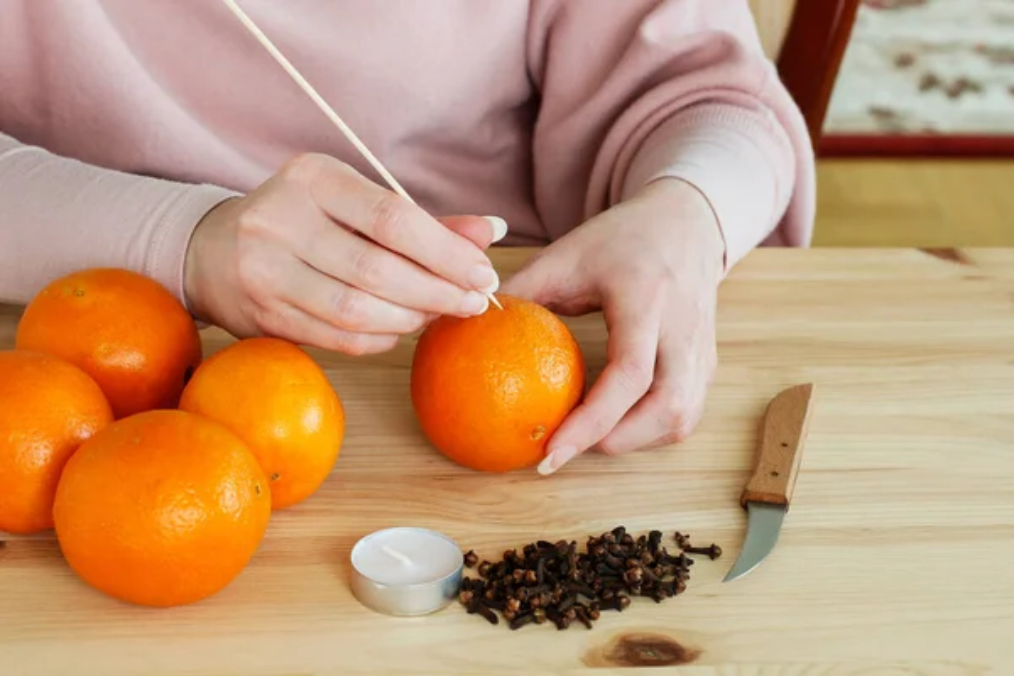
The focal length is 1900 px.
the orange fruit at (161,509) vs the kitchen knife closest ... The orange fruit.
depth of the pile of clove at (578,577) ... 67.3 centimeters.
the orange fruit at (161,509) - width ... 7.3 centimeters.
